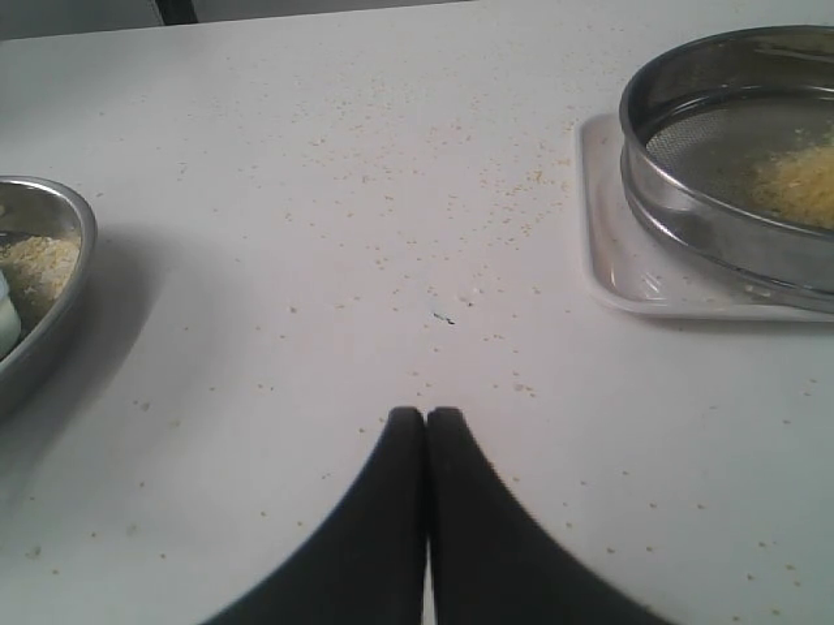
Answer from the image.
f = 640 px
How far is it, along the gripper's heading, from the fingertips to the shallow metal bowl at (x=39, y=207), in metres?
0.28 metres more.
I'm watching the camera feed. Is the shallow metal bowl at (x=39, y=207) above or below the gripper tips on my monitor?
In the image, the shallow metal bowl at (x=39, y=207) is above the gripper tips.
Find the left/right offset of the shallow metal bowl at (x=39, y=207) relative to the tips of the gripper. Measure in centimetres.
Probably 23 centimetres left.
